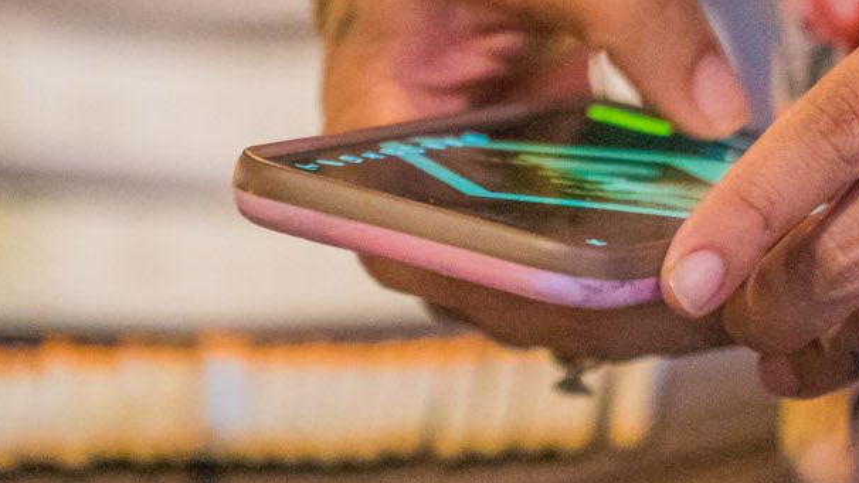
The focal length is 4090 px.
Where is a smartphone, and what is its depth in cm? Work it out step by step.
Pixel: (498, 199)
Edge pixels: (237, 193), (695, 199)
Size in pixels = sqrt((695 - 237)^2 + (199 - 193)^2) = 458 px
Physical size ≈ 8.7 cm
Depth = focal length * physical size / size in pixels = 4090 * 8.7 / 458 = 77.7 cm
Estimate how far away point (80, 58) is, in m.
1.166
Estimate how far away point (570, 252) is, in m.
0.743
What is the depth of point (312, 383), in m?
1.034
